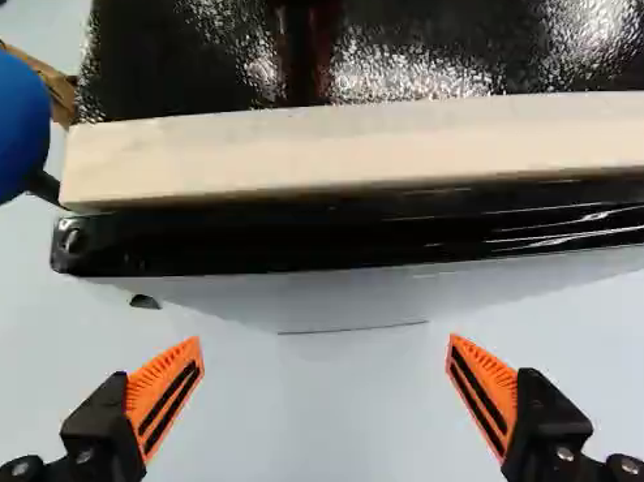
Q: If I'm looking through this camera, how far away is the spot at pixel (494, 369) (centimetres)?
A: 13.5 cm from the camera.
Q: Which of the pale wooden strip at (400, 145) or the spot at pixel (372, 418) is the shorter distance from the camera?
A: the pale wooden strip at (400, 145)
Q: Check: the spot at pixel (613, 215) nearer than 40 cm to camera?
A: Yes.
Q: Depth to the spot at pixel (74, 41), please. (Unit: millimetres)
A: 1307 mm.
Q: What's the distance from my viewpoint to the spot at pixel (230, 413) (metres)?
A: Around 0.840 m.
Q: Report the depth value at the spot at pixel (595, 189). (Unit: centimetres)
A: That's 17.7 cm.
